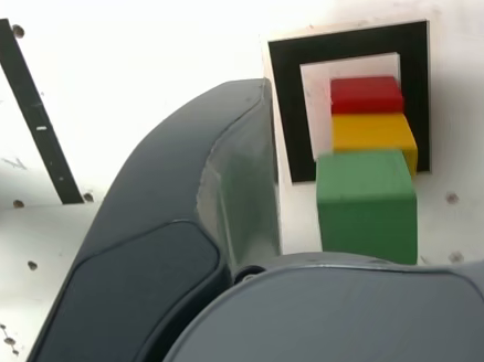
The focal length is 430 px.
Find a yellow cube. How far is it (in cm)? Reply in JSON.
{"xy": [356, 132], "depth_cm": 22.9}
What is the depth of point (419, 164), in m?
0.29
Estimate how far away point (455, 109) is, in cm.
27.5
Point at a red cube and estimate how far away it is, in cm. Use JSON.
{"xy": [361, 94], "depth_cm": 24.9}
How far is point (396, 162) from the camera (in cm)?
20.5
